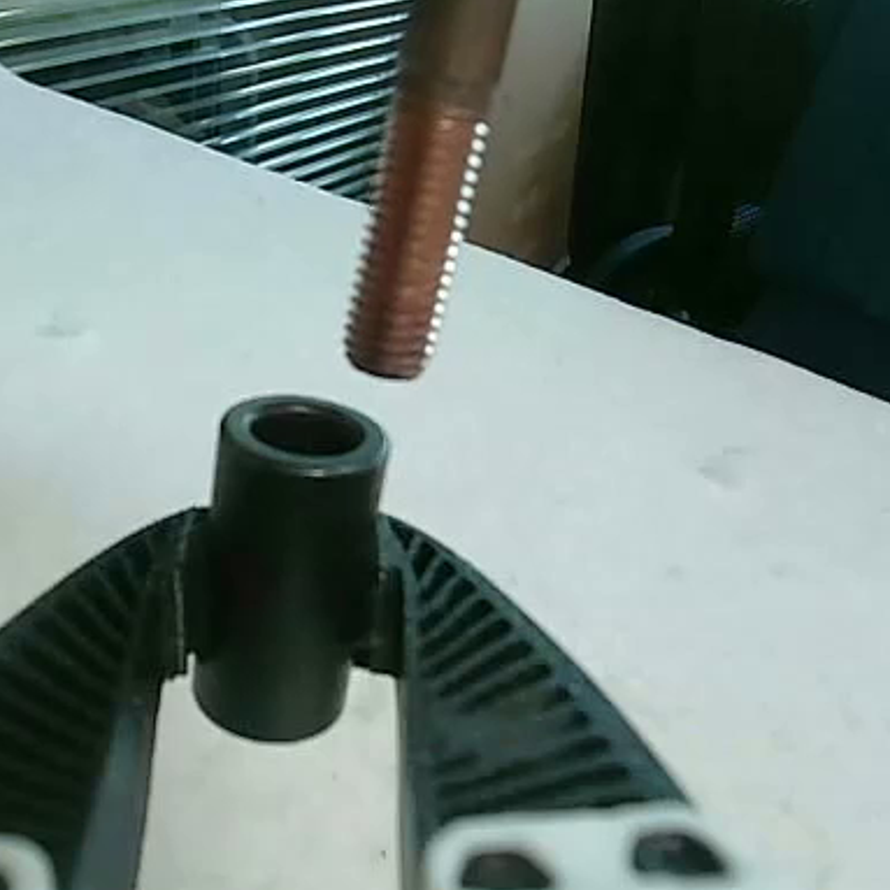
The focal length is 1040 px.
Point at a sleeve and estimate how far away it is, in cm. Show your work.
Position in the image: (296, 505)
Endpoints: (269, 742), (295, 395)
Span in the image = √((295 - 269)² + (742 - 395)²) = 348 px
Real span ≈ 4.3 cm
Distance from the camera = focal length × real span / span in the image = 1040 × 4.3 / 348 = 12.9 cm
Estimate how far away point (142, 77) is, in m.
0.932
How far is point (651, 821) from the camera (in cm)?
8.1
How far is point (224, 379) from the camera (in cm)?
40.5
